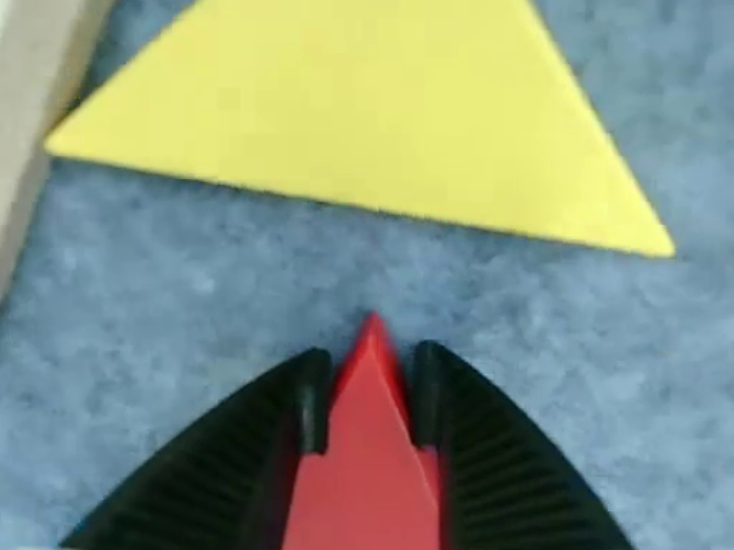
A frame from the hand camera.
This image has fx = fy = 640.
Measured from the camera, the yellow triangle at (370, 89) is 8.2 centimetres away.
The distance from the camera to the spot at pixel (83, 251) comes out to 11.1 centimetres.
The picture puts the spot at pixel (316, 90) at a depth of 8.3 centimetres.
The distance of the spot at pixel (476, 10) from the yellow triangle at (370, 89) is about 1.6 centimetres.
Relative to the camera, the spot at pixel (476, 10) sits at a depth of 7.6 centimetres.
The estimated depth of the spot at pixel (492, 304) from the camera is 10.8 centimetres.
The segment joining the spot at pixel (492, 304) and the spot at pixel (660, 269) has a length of 2.6 centimetres.
